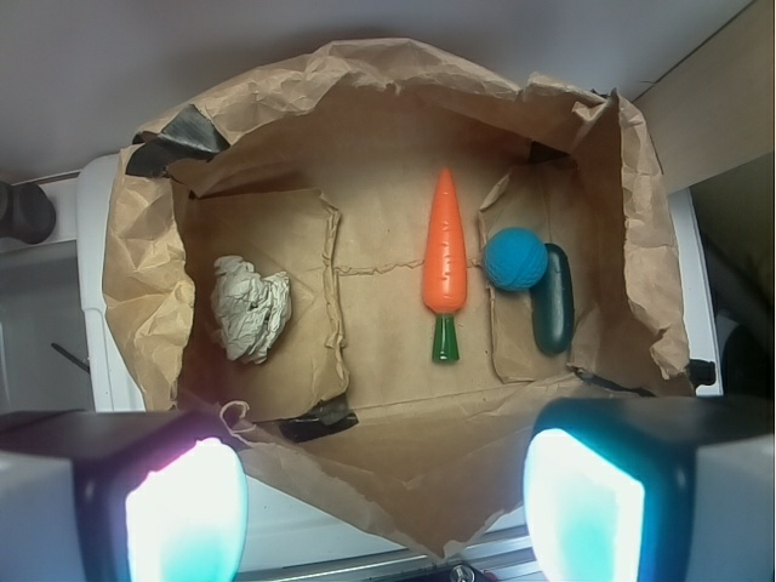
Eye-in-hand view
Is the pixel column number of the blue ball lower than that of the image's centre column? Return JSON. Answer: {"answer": "no"}
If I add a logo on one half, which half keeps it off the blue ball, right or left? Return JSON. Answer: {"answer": "left"}
